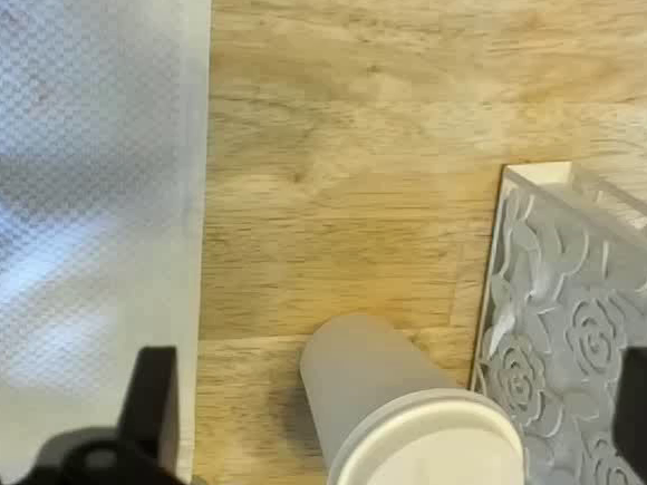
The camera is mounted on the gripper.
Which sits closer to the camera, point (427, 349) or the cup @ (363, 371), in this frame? cup @ (363, 371)
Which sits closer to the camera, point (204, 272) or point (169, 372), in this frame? point (169, 372)
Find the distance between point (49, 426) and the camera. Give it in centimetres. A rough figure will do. 42
